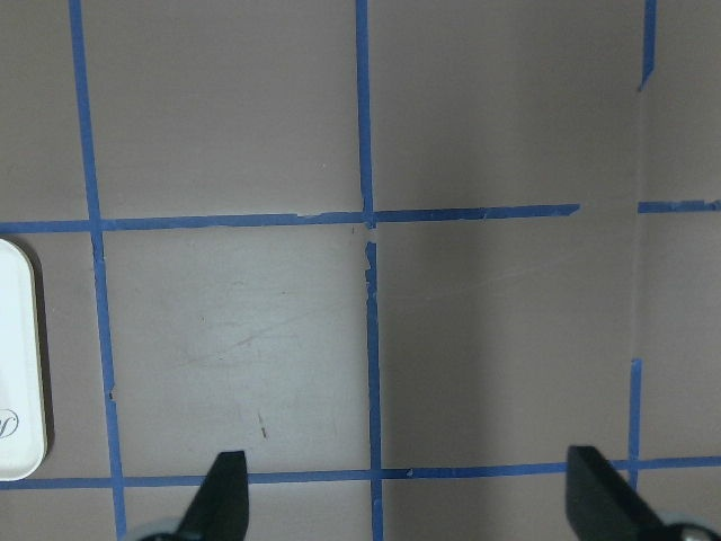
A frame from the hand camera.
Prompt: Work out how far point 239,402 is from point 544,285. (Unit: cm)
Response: 29.5 centimetres

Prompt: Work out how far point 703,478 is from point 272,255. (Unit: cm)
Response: 45.4 centimetres

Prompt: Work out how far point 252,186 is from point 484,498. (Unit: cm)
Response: 35.7 centimetres

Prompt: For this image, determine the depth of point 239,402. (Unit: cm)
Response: 47.7 centimetres

